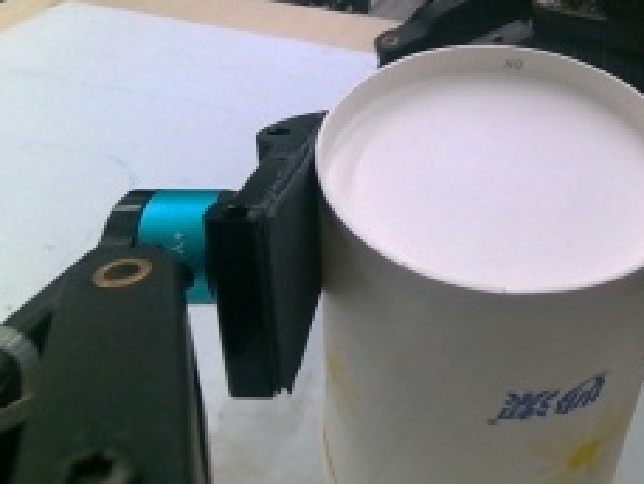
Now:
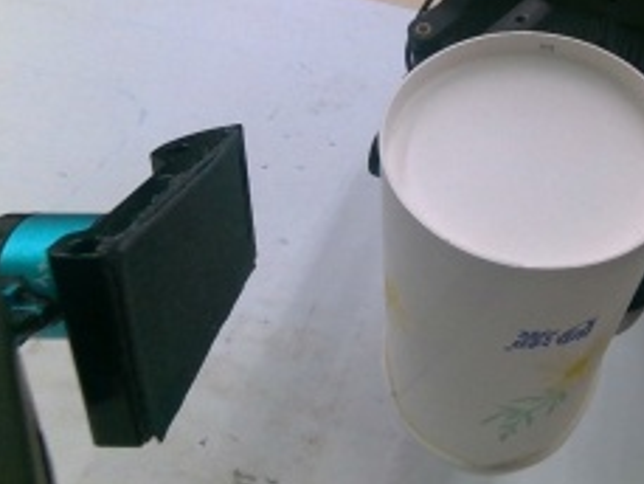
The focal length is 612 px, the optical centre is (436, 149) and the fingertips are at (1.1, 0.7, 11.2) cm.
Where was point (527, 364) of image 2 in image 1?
[518, 445]
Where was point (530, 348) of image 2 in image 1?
[521, 419]
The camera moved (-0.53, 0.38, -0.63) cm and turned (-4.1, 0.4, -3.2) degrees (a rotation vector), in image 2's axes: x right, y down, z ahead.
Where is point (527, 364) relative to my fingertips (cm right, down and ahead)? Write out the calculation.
In image 1: (518, 445)
Lens distortion: small
With the camera's turn undone = (518, 445) rotated by (4.1, -0.4, 3.2) degrees = (496, 396)
Disparity in y = 396 - 364 = 32 px
Pixels from centre = 396 - 149 = 247 px
Depth = (focal length * move down - pixels from centre * move ahead) / disparity = (612 * 0.38 - 247 * (-0.63)) / 32 = (232.56 - (-155.61)) / 32 = 388.17 / 32 = 12.1 cm
Right of the camera = (x - centre x) * depth / focal length = (527 - 436) * 12.1 / 612 = 1.8 cm
Down from the camera = (y - centre y) * depth / focal length = (364 - 149) * 12.1 / 612 = 4.3 cm
Offset = (right, down, depth) - fingertips = (1.8, 4.3, 12.1) - (1.1, 0.7, 11.2) = (0.7, 3.6, 0.9) cm
Is that point where the fingertips would close? no
